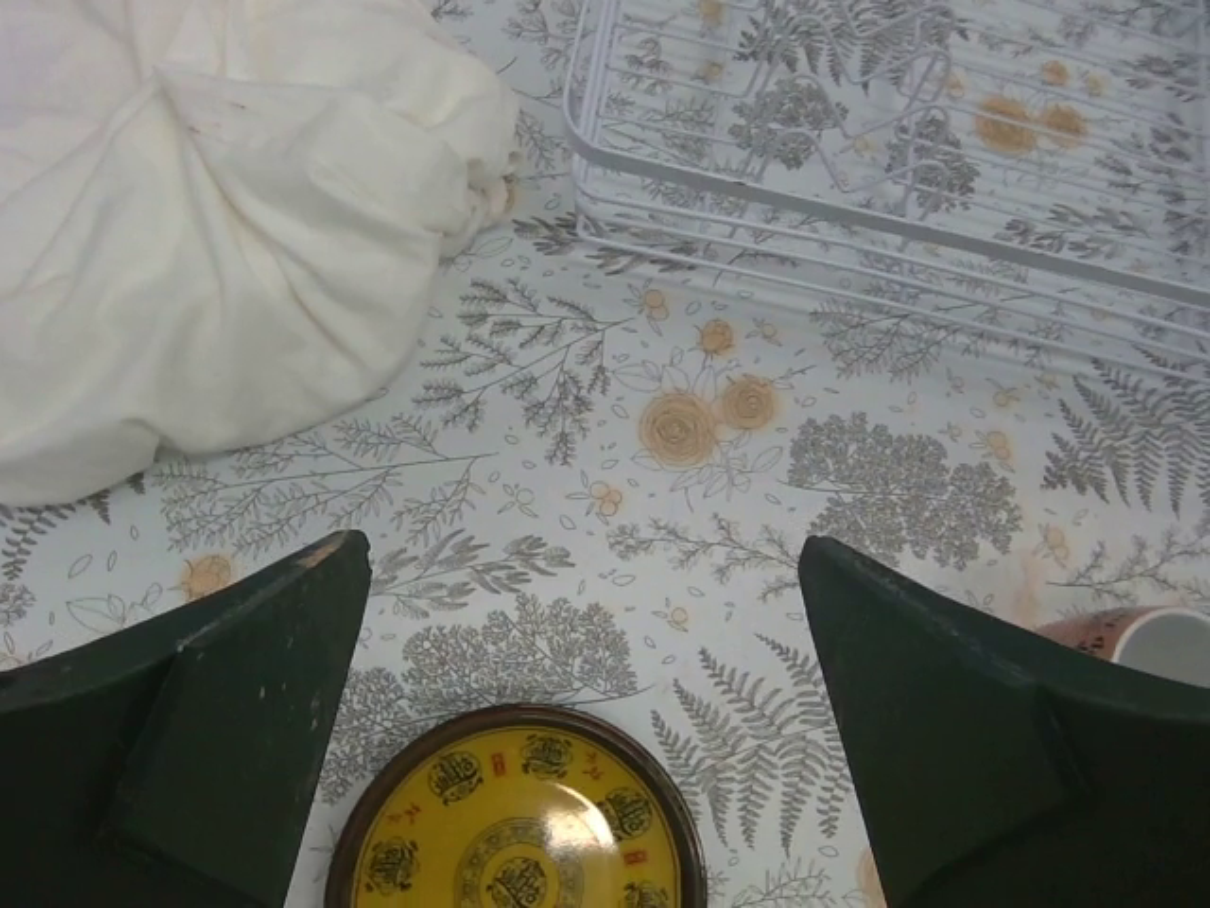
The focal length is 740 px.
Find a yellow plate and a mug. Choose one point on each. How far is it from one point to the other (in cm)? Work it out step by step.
Yellow plate: pixel (515, 804), depth ≈ 32.2 cm
Mug: pixel (1161, 642), depth ≈ 31.1 cm
Difference across the image ≈ 28.5 cm
Depth difference = 32.2 - 31.1 = 1.1 cm
Distance = sqrt(difference across the image^2 + depth difference^2) = sqrt(28.5^2 + 1.1^2) = 28.5 cm
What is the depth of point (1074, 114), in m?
0.457
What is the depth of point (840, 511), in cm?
38.2
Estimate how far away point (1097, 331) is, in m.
0.429
